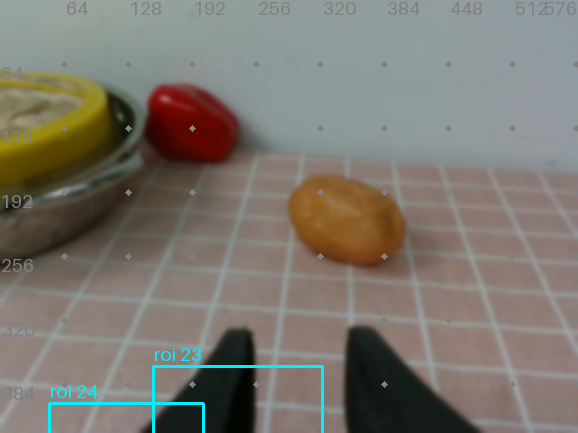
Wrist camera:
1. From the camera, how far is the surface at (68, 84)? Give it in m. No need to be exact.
approximately 0.43 metres
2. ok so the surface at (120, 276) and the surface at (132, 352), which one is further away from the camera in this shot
the surface at (120, 276)
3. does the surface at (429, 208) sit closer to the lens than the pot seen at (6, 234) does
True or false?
false
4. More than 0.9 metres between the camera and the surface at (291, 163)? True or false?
false
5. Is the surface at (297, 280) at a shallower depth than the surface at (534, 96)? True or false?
true
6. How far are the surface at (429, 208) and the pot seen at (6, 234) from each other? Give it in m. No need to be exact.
approximately 0.32 metres
